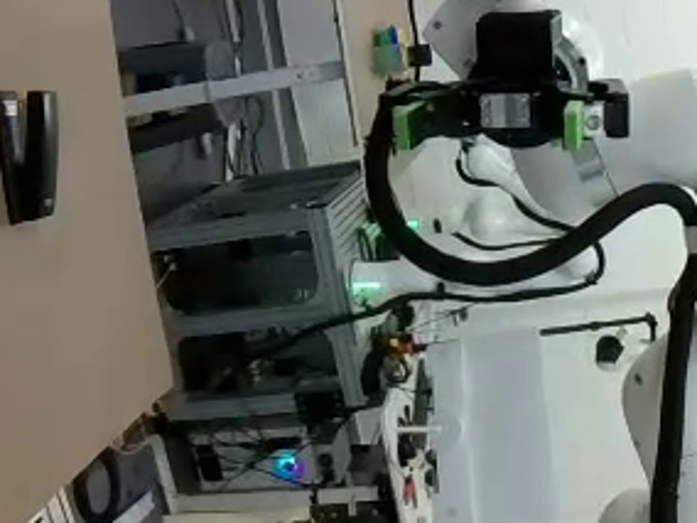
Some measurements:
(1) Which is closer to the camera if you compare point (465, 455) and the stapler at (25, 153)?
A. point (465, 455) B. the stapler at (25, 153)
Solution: B.
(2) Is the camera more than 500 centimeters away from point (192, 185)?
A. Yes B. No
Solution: B.
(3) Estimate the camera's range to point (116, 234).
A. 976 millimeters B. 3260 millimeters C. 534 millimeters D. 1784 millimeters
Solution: A.
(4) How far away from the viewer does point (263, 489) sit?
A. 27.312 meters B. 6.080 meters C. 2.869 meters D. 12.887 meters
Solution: C.
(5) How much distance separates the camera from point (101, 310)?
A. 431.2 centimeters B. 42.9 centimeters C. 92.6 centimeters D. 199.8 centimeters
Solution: C.
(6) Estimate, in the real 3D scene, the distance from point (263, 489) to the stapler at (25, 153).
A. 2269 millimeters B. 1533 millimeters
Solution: A.
